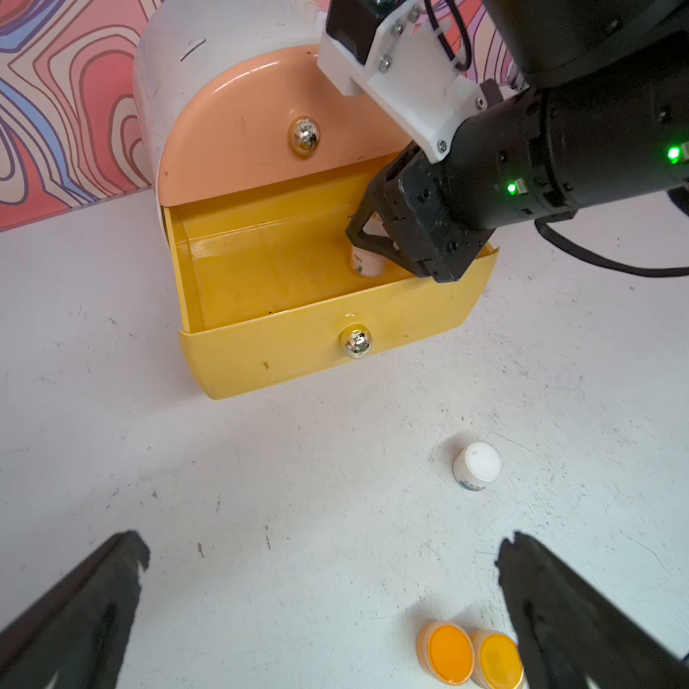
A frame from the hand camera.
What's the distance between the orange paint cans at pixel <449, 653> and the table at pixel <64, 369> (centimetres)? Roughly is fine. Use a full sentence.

The actual distance between the orange paint cans at pixel <449, 653> and the table at pixel <64, 369> is close to 42 centimetres.

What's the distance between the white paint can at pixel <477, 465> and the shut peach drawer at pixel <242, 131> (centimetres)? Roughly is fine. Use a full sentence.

The actual distance between the white paint can at pixel <477, 465> and the shut peach drawer at pixel <242, 131> is close to 31 centimetres.

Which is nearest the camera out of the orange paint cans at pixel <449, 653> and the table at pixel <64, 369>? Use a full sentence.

Of the orange paint cans at pixel <449, 653> and the table at pixel <64, 369>, the camera is closer to the orange paint cans.

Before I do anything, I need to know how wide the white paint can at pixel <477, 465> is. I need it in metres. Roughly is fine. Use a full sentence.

The span of the white paint can at pixel <477, 465> from edge to edge is 0.04 metres.

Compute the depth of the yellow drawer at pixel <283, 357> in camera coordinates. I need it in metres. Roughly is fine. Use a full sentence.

The camera sees the yellow drawer at pixel <283, 357> at a depth of 0.27 metres.

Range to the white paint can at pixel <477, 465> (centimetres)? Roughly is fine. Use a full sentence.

From the lens, the white paint can at pixel <477, 465> is about 33 centimetres away.

